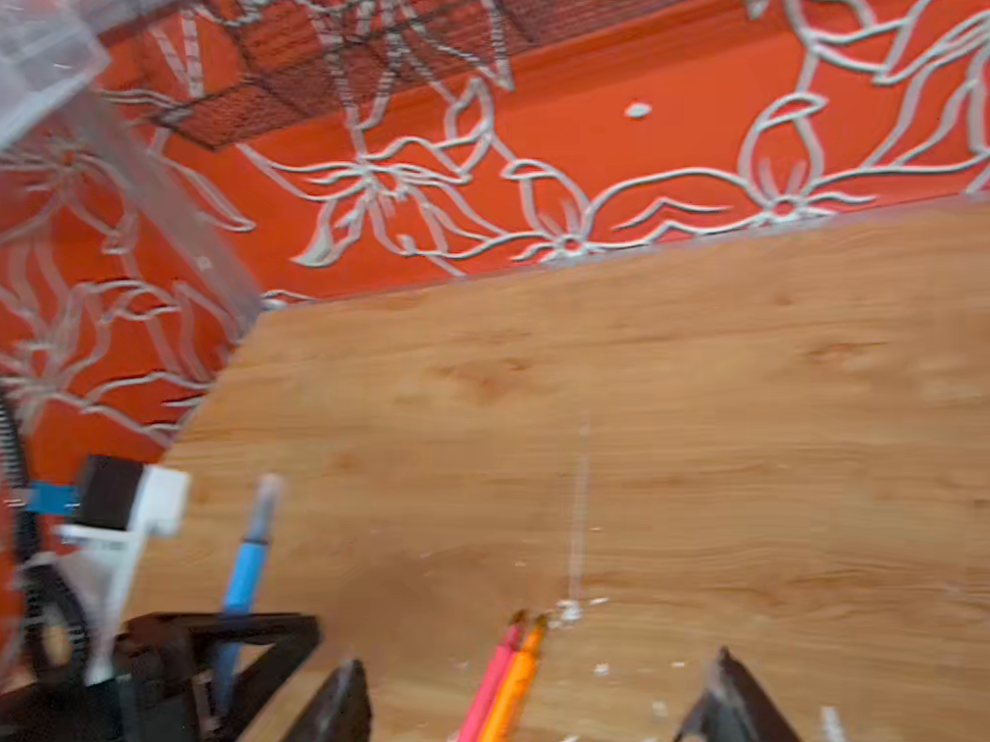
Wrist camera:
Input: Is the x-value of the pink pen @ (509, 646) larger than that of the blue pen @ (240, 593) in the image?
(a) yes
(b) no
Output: a
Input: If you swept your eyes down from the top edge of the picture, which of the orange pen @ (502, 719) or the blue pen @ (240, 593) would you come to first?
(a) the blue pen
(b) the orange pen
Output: a
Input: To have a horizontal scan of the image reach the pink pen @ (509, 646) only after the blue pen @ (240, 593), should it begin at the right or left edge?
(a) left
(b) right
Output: a
